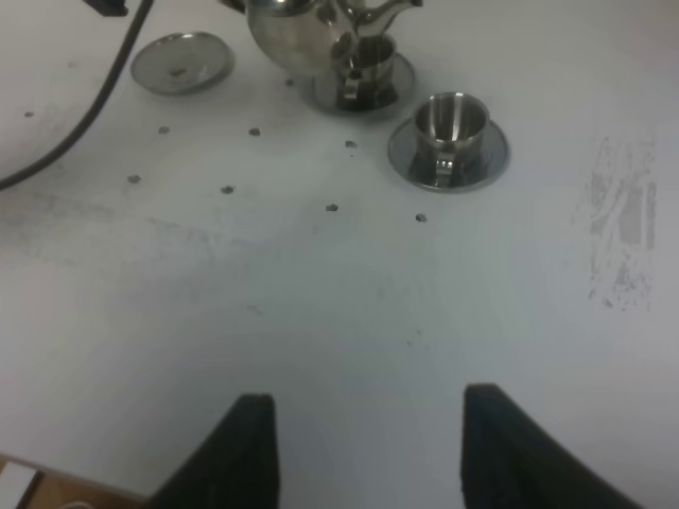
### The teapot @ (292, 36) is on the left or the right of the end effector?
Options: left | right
left

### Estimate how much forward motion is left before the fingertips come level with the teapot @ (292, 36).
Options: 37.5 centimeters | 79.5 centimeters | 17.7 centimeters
37.5 centimeters

